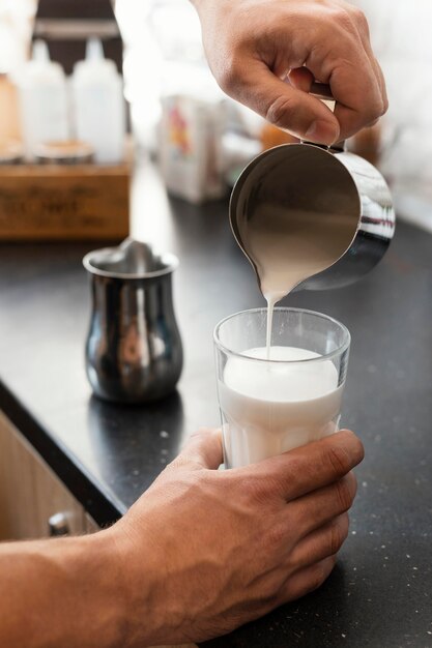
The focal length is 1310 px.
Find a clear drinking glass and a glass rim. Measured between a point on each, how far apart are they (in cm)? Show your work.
Clear drinking glass: at (279, 381), depth ≈ 79.3 cm
Glass rim: at (284, 310), depth ≈ 84.7 cm
Offset in the image plane ≈ 4.4 cm
Depth offset = 84.7 − 79.3 = 5.4 cm
Straight-line distance = √(offset in the image plane² + depth offset²) = √(4.4² + 5.4²) = 7.0 cm
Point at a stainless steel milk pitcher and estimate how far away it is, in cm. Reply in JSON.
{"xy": [321, 198], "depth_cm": 84.2}
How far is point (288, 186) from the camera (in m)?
0.851
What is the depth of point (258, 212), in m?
0.855
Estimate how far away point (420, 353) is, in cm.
110.9
